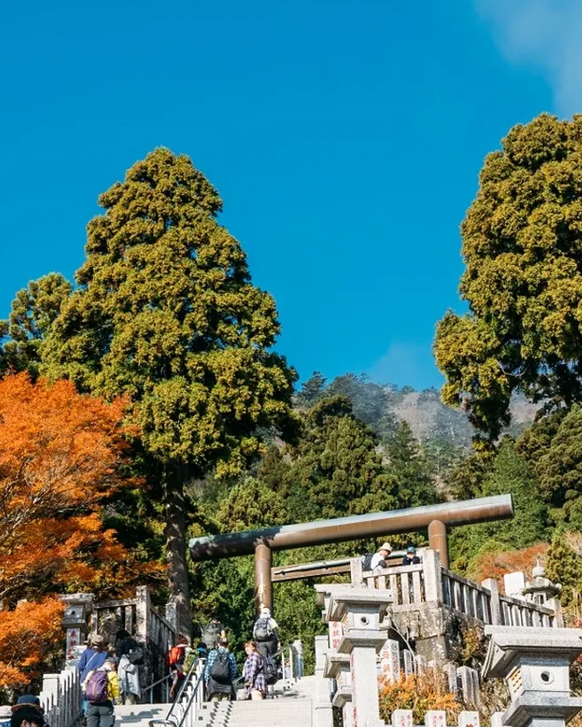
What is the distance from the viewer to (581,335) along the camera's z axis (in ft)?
90.5

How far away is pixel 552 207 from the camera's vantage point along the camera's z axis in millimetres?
28234

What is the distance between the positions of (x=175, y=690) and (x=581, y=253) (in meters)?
12.9

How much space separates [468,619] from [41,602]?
24.2 feet

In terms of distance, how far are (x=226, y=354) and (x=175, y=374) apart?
4.05ft

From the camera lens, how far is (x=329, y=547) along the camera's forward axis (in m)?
45.5

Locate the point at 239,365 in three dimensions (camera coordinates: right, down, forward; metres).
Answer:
(-1.14, 0.05, 30.30)

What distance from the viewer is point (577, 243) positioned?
2810cm

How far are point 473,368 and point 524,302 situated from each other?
6.10 ft

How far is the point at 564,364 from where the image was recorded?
28584 millimetres

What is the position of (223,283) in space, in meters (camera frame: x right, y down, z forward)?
(-1.58, -1.87, 31.92)

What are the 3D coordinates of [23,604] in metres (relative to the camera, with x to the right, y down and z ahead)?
(-3.73, 3.37, 18.88)

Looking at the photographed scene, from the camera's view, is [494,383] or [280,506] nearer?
[494,383]

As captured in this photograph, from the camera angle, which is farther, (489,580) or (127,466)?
(127,466)

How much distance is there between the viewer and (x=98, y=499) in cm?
2541

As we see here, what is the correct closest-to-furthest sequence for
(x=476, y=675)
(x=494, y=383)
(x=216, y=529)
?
(x=476, y=675) → (x=494, y=383) → (x=216, y=529)

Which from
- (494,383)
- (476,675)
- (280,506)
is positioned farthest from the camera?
(280,506)

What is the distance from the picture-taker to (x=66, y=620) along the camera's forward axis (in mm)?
21031

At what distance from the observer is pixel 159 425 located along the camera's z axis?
96.0 ft

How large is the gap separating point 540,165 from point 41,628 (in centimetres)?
1591

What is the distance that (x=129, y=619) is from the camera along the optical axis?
25.0 m

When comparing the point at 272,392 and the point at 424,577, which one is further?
the point at 272,392

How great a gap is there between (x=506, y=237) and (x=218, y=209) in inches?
314
